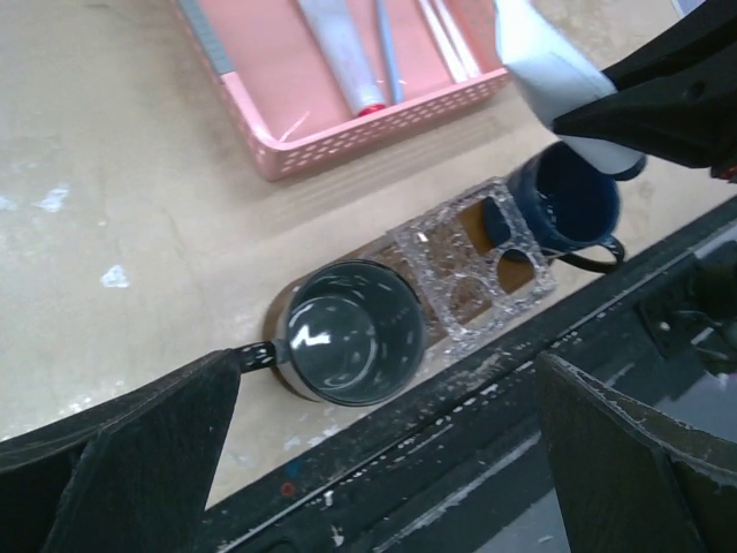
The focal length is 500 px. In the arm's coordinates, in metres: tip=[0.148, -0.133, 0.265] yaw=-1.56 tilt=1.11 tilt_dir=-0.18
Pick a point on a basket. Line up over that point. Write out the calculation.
Basket: pixel (245, 39)
Going straight down, the gripper lands at: (302, 378)
Offset right in the picture ≈ -0.049 m
Offset up in the picture ≈ 0.293 m
Picture right, in the arm's axes = (cos(yaw), sin(yaw)) = (cos(-1.56), sin(-1.56)) = (0.011, -1.000)
Picture up, in the arm's axes = (-sin(yaw), cos(yaw)) = (1.000, 0.011)
Move = offset right * picture right + offset up * picture up = -0.049 * (0.011, -1.000) + 0.293 * (1.000, 0.011) = (0.292, 0.052) m
Goal = tip + move = (0.148, -0.133) + (0.292, 0.052) = (0.440, -0.081) m
Length of the move = sqrt(0.292^2 + 0.052^2) = 0.297 m
Lined up before moving (within 0.02 m)? 0.297 >= 0.02, so no
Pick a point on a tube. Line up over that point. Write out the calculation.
Tube: pixel (340, 43)
Going straight down, the gripper lands at: (302, 378)
Offset right in the picture ≈ 0.030 m
Offset up in the picture ≈ 0.295 m
Picture right, in the arm's axes = (cos(yaw), sin(yaw)) = (cos(-1.56), sin(-1.56)) = (0.011, -1.000)
Picture up, in the arm's axes = (-sin(yaw), cos(yaw)) = (1.000, 0.011)
Move = offset right * picture right + offset up * picture up = 0.030 * (0.011, -1.000) + 0.295 * (1.000, 0.011) = (0.295, -0.027) m
Goal = tip + move = (0.148, -0.133) + (0.295, -0.027) = (0.443, -0.160) m
Length of the move = sqrt(0.295^2 + (-0.027)^2) = 0.296 m
Lined up before moving (within 0.02 m)? 0.296 >= 0.02, so no
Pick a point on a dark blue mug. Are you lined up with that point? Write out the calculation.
Dark blue mug: pixel (567, 196)
Going straight down, the gripper lands at: (302, 378)
Offset right in the picture ≈ 0.239 m
Offset up in the picture ≈ 0.168 m
Picture right, in the arm's axes = (cos(yaw), sin(yaw)) = (cos(-1.56), sin(-1.56)) = (0.011, -1.000)
Picture up, in the arm's axes = (-sin(yaw), cos(yaw)) = (1.000, 0.011)
Move = offset right * picture right + offset up * picture up = 0.239 * (0.011, -1.000) + 0.168 * (1.000, 0.011) = (0.171, -0.237) m
Goal = tip + move = (0.148, -0.133) + (0.171, -0.237) = (0.319, -0.370) m
Length of the move = sqrt(0.171^2 + (-0.237)^2) = 0.292 m
Lined up (within 0.02 m)? 0.292 >= 0.02, so no
